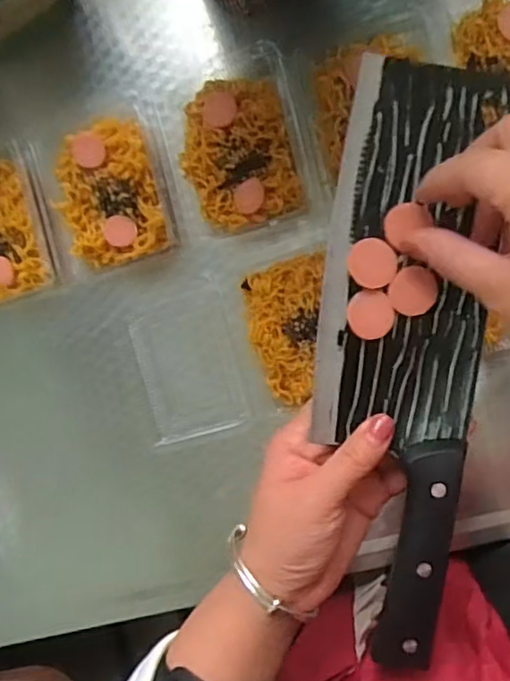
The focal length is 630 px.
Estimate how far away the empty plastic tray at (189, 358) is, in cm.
46.0
